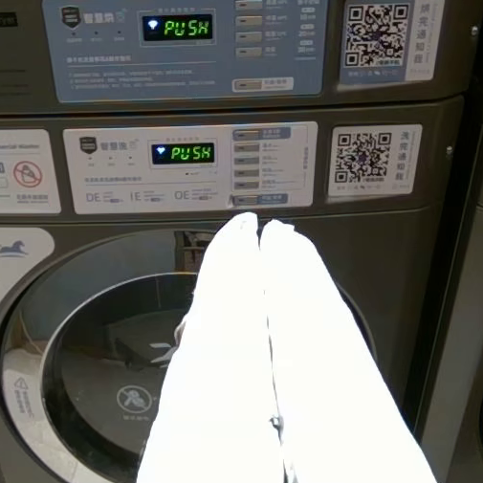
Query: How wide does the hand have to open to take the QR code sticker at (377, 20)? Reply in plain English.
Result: I'd estimate 6.4 cm.
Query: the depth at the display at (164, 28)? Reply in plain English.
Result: The camera is 63.5 cm from the display at (164, 28).
